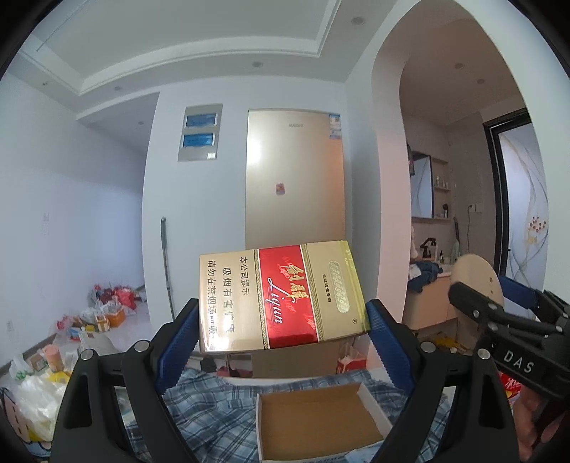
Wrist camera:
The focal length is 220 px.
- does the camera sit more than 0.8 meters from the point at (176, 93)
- Yep.
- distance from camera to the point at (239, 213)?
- 1.58 meters.
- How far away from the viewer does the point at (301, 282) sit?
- 0.11 meters.
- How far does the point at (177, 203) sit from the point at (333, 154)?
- 1.18 meters.
